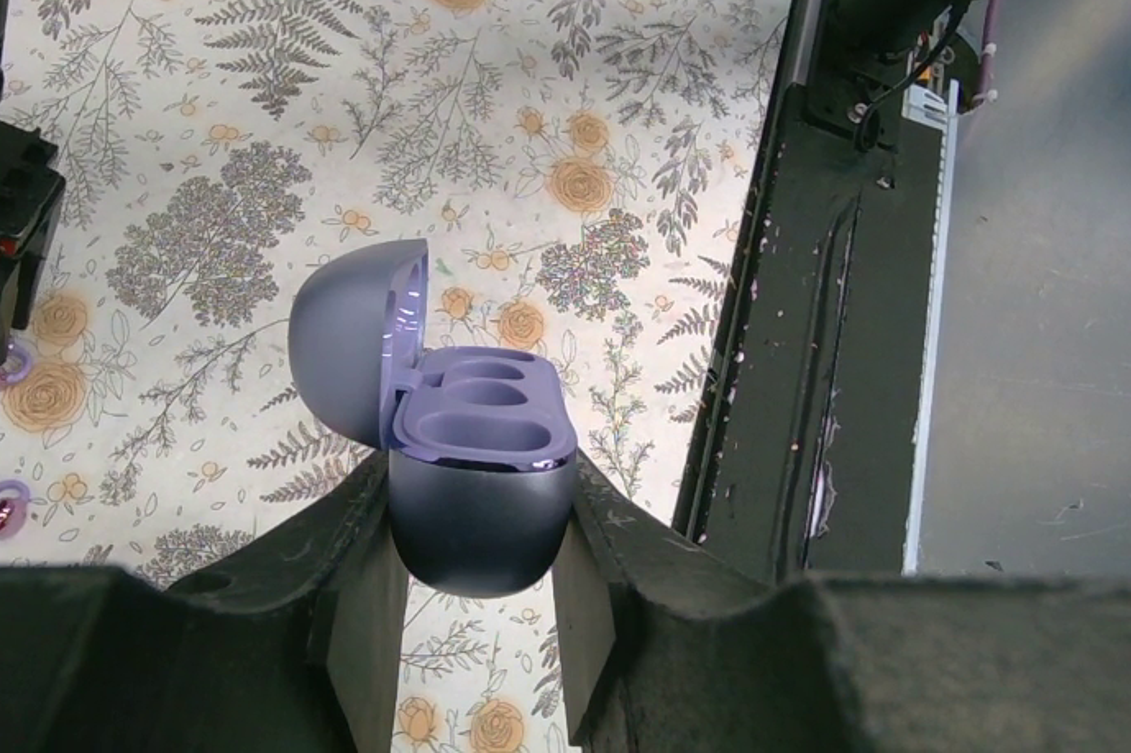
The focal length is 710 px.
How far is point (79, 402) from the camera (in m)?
0.359
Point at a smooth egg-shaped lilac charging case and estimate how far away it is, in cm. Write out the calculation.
Position in the image: (450, 407)
Opposite edges: (347, 254), (546, 571)
Apparent span = √((546 - 347)² + (571 - 254)²) = 374 px
Physical span ≈ 6.3 cm
Depth = focal length × physical span / apparent span = 710 × 6.3 / 374 = 12.0 cm
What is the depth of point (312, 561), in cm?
8.2
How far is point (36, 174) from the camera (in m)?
0.308
